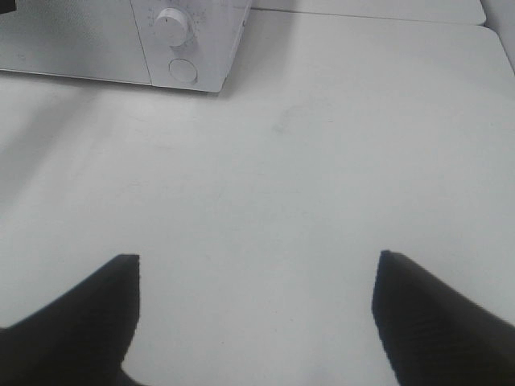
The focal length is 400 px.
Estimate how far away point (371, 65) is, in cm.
58.1
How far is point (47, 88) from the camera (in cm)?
55.2
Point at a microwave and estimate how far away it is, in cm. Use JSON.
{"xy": [162, 43], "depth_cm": 47.7}
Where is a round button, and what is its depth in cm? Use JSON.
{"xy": [183, 70], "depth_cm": 50.1}
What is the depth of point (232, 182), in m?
0.446
